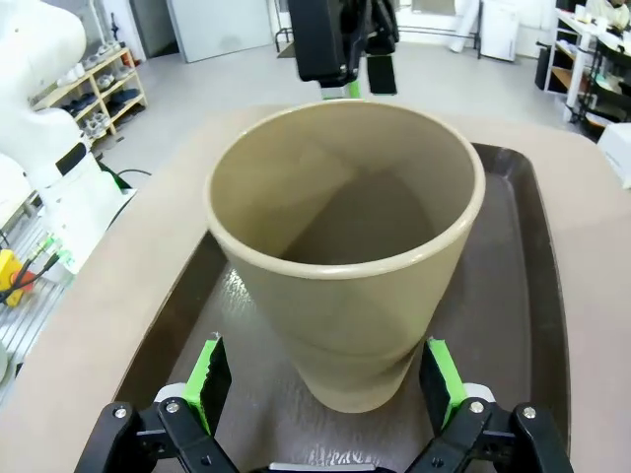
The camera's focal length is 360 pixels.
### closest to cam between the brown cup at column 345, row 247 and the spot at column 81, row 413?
brown cup at column 345, row 247

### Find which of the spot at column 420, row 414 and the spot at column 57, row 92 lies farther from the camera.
spot at column 57, row 92

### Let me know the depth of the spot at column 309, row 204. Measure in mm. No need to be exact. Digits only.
136

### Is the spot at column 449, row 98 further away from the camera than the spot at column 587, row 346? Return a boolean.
True

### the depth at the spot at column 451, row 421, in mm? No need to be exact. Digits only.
84

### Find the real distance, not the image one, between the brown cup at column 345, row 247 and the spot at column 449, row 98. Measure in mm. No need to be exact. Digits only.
2550

